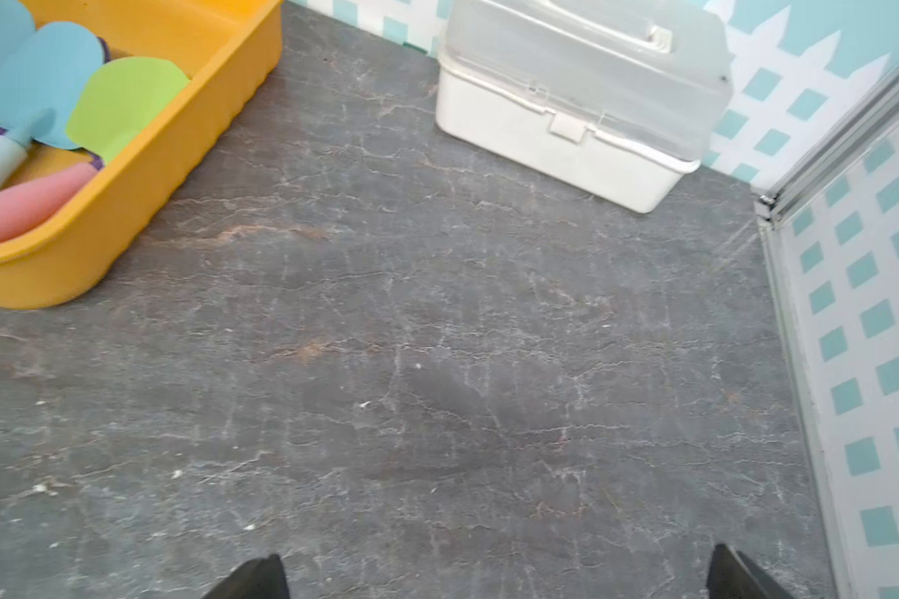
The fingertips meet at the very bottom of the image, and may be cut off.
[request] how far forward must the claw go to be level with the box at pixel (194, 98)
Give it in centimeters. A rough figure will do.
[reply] 28 centimeters
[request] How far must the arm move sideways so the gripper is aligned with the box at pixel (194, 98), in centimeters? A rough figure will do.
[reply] left 21 centimeters
